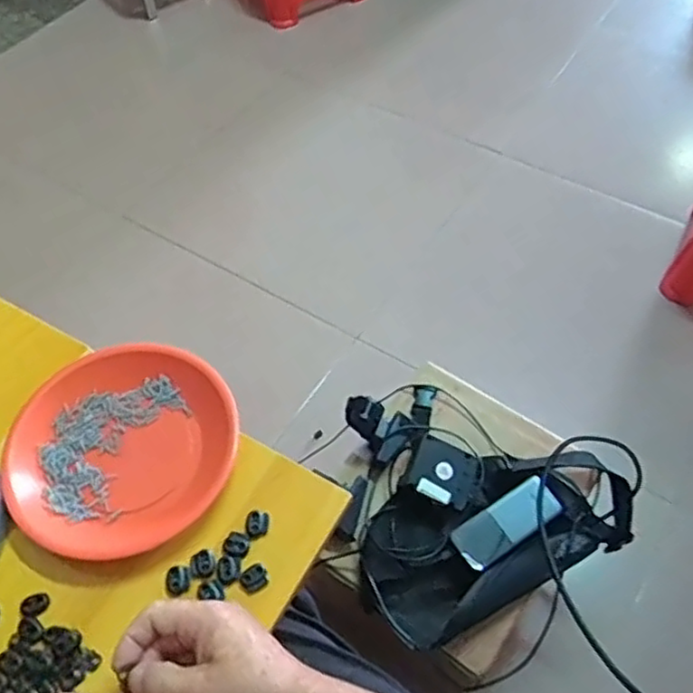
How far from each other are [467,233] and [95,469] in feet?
3.905

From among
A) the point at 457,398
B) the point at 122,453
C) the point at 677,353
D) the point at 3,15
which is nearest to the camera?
the point at 122,453

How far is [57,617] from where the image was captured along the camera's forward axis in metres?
0.530

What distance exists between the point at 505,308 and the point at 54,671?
4.339 ft

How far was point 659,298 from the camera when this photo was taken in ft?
4.679

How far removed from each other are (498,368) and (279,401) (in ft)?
1.781

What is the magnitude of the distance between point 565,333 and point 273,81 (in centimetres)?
97.5

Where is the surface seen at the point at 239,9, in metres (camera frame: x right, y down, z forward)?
(-0.335, -1.054, 2.129)

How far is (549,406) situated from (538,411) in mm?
30

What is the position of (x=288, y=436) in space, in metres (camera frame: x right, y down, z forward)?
(-0.131, 0.202, 1.529)

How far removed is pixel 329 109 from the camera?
167.8 centimetres

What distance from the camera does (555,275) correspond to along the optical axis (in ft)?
5.002

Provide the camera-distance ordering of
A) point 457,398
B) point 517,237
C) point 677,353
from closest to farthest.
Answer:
point 457,398
point 677,353
point 517,237

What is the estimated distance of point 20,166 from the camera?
5.709 feet

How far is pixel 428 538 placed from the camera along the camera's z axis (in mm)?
821

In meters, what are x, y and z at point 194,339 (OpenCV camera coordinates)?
(-0.380, -0.017, 1.708)

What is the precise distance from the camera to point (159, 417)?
0.626m

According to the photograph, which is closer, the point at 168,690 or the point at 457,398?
the point at 168,690

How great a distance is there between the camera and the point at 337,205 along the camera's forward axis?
1719 mm

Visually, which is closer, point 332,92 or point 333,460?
point 333,460

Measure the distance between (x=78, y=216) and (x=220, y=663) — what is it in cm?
146.6

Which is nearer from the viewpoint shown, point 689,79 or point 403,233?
point 403,233

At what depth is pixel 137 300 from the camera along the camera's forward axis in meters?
1.746
